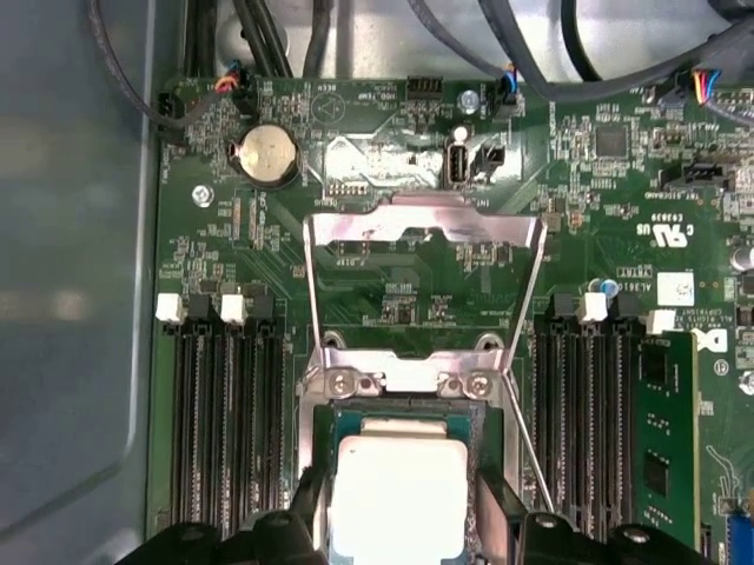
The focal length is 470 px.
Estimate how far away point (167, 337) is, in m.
0.161
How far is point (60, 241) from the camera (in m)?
0.119
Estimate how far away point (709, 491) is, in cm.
16.1
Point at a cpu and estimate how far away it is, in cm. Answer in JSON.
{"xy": [396, 489], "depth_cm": 14.7}
